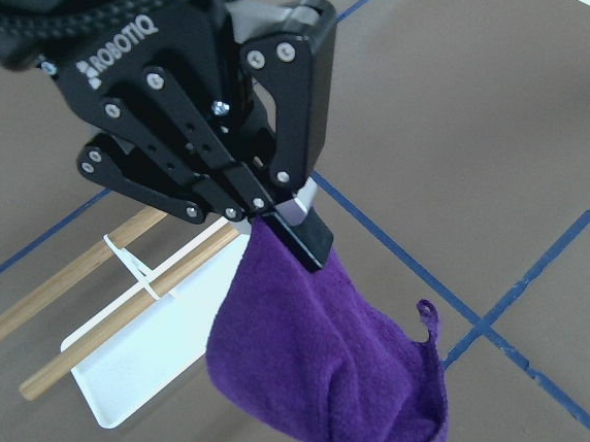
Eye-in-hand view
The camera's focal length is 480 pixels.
Can you tell how far the point at (399, 221) is from the camera in millimeters? 493
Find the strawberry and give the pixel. No strawberry in view
What's the z-distance of the point at (374, 396) from the camera in millimeters? 171
